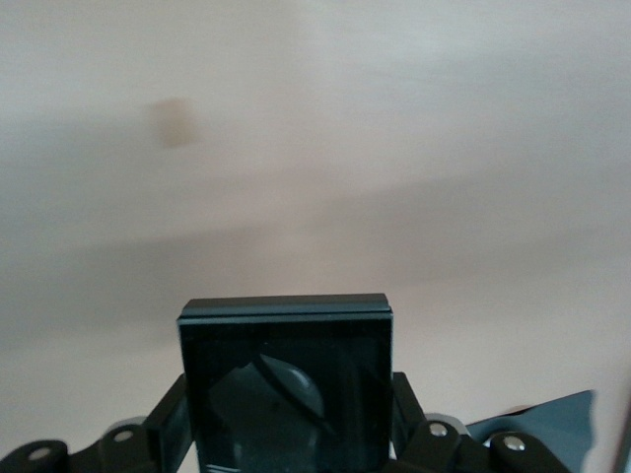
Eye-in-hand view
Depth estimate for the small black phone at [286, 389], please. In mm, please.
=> That's 134 mm.
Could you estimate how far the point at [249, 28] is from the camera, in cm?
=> 23.6 cm or so.
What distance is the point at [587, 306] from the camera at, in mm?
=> Around 384 mm.
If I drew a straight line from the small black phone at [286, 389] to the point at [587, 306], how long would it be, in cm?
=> ~37.8 cm
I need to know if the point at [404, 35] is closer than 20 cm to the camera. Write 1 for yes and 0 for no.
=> 0
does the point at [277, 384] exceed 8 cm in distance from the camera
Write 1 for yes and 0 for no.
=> 1
